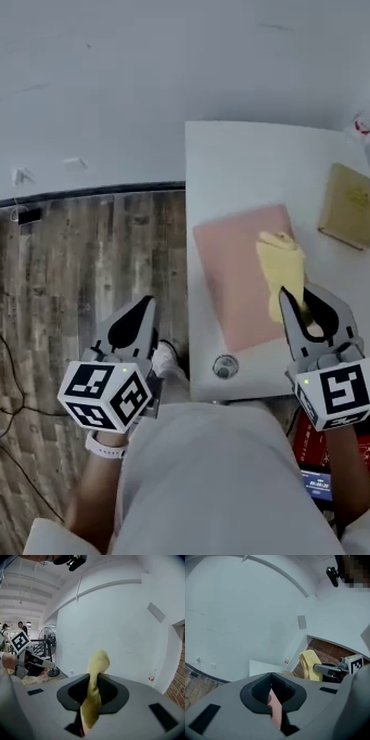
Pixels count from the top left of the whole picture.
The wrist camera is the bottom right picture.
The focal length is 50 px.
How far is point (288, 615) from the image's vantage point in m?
0.750

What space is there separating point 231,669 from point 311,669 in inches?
38.33

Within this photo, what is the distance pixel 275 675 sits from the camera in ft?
0.321

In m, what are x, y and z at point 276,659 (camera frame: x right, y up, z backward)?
(-0.014, -0.201, -0.918)

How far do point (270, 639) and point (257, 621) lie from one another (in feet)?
0.984

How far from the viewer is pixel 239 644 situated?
0.582 meters

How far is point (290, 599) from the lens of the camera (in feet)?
2.212

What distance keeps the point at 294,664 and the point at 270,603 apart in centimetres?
102.9

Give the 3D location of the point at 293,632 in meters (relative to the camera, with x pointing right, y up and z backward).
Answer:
(0.266, 0.244, -0.893)

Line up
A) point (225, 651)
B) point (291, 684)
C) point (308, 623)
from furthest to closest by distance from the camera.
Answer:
point (308, 623), point (225, 651), point (291, 684)

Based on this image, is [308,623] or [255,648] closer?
[255,648]

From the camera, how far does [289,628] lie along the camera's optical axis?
837 millimetres

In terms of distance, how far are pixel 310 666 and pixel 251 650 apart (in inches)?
27.04

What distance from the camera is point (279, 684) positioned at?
81 millimetres

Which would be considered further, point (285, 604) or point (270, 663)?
point (270, 663)

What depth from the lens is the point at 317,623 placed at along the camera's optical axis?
0.738 meters

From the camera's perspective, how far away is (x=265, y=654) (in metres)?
0.800
